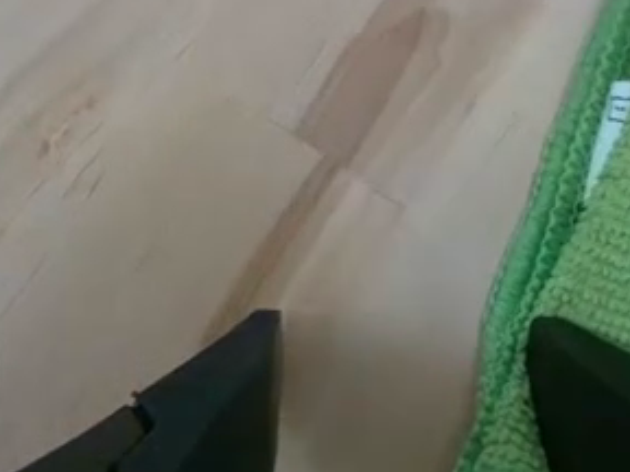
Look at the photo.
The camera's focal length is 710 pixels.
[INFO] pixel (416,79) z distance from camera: 0.103 metres.
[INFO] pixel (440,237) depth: 0.098 metres.
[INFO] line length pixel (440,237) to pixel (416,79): 0.024 metres.
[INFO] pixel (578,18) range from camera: 0.102 metres.
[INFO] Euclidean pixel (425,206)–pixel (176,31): 0.044 metres.
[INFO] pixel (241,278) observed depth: 0.100 metres.
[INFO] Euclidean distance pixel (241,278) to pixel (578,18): 0.062 metres.
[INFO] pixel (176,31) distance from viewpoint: 0.102 metres.
